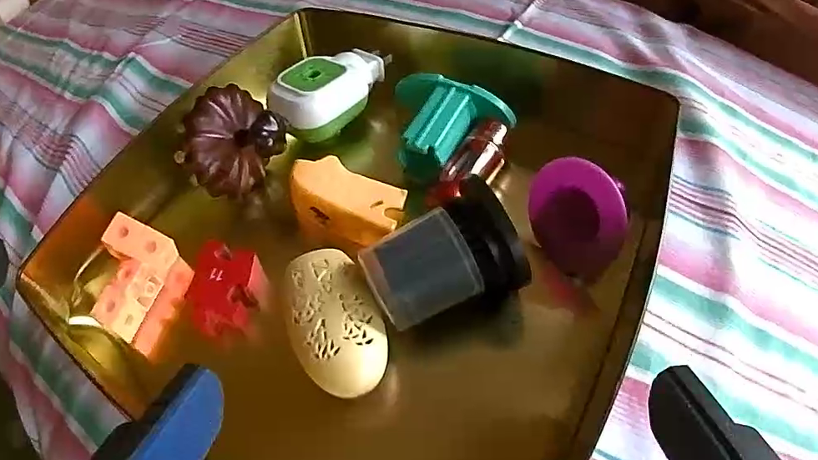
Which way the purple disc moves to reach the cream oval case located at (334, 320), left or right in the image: left.
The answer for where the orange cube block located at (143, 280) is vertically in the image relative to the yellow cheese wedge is down.
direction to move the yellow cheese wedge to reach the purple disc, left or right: right
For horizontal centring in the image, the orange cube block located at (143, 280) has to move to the right.
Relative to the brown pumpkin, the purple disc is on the right in the image.
